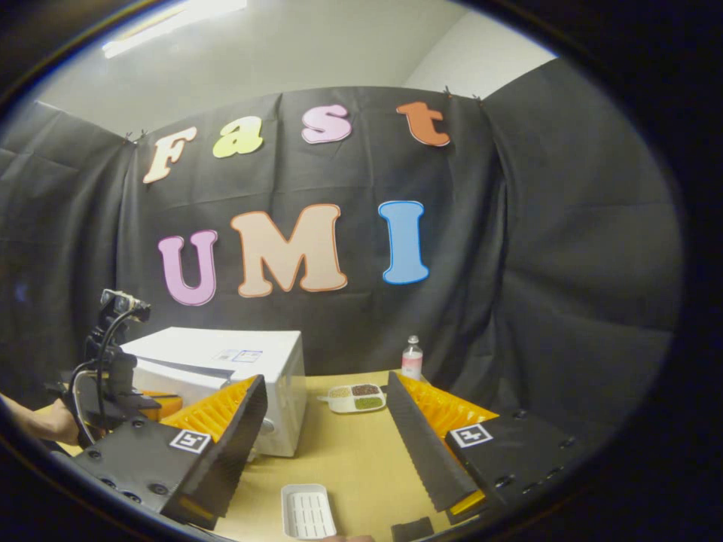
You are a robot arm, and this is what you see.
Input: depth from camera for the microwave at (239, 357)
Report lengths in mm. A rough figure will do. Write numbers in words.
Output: Three hundred eighty-seven millimetres.
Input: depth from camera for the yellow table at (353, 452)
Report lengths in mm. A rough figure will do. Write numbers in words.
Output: Three hundred sixty-nine millimetres.
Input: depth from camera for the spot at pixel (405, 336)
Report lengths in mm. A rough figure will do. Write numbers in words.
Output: Seven hundred eighty-six millimetres.
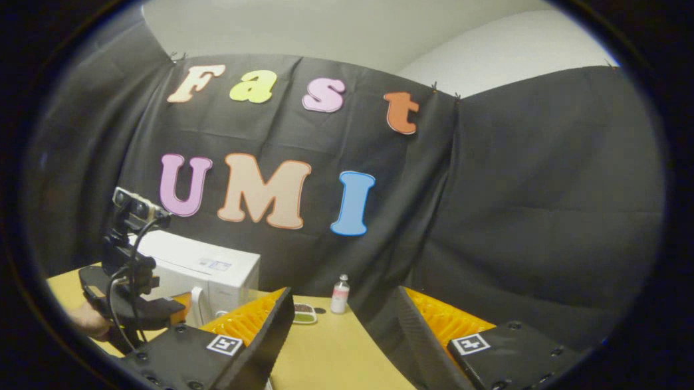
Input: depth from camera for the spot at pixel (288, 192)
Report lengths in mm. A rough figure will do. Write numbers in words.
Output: Eight hundred forty-four millimetres.
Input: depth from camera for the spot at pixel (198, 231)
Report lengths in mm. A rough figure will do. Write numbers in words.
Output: Seven hundred forty-seven millimetres.
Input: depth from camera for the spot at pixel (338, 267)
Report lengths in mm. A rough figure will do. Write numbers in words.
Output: Eight hundred eighty millimetres.
